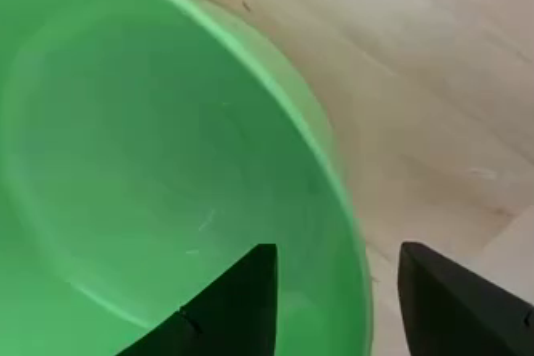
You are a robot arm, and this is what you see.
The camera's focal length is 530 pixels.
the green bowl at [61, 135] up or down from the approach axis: up
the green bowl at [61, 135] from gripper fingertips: 3.1 in
